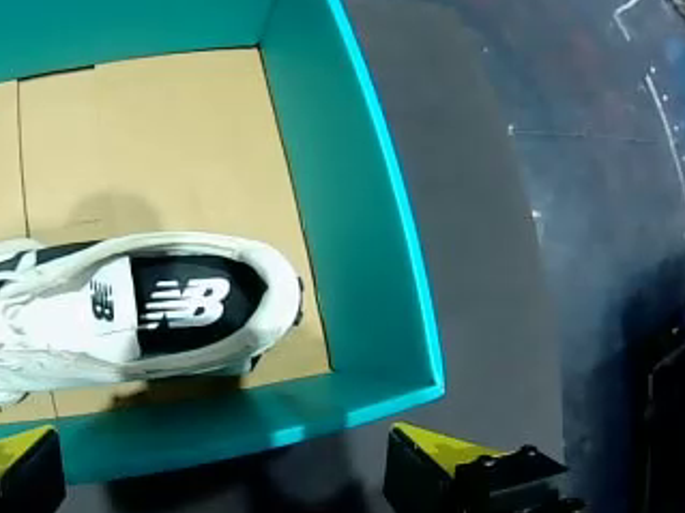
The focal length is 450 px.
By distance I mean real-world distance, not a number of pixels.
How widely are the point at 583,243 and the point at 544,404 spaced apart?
1.47 m

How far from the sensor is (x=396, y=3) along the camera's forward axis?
47.0 cm

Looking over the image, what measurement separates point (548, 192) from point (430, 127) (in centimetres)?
139.6

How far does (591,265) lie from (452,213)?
5.193ft

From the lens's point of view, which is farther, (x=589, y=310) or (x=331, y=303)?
(x=589, y=310)

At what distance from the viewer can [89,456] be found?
6.69 inches

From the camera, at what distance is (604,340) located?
1.68m

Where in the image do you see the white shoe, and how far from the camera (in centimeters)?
[84,314], 19.7 centimeters

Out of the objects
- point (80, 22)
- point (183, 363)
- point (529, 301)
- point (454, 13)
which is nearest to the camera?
point (183, 363)

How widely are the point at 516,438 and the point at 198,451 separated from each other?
0.37m

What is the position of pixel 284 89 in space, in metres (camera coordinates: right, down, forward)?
(-0.041, -0.133, 0.343)

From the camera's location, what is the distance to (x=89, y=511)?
0.841 feet

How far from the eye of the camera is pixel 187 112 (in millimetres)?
337

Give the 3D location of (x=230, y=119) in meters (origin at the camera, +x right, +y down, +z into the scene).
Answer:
(-0.087, -0.113, 0.351)

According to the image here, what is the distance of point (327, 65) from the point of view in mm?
273

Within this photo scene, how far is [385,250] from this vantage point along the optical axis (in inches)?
10.08

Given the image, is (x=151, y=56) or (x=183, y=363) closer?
(x=183, y=363)

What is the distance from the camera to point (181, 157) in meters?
0.33
